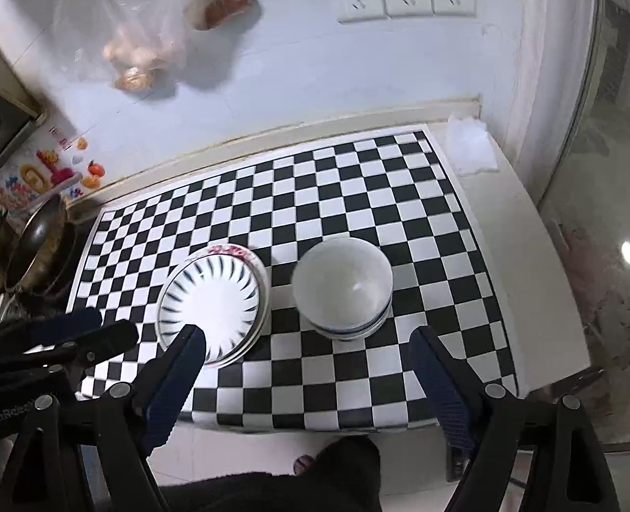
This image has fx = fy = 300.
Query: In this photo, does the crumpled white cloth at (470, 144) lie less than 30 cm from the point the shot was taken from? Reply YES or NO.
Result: NO.
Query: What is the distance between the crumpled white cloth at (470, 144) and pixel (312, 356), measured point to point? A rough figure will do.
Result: 47 cm.
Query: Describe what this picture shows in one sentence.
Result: A robot's dark gripper arms reach over a black-and-white checkered surface holding a stack of plates and a stack of white bowls, with pans off to the left and a person's leg below.
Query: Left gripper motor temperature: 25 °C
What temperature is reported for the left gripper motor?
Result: 25 °C
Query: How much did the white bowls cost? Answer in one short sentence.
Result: The photo can't tell us what the bowls cost.
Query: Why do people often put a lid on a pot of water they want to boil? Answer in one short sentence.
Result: A lid traps heat so the water boils sooner.
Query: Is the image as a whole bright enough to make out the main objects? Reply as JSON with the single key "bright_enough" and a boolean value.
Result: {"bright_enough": true}
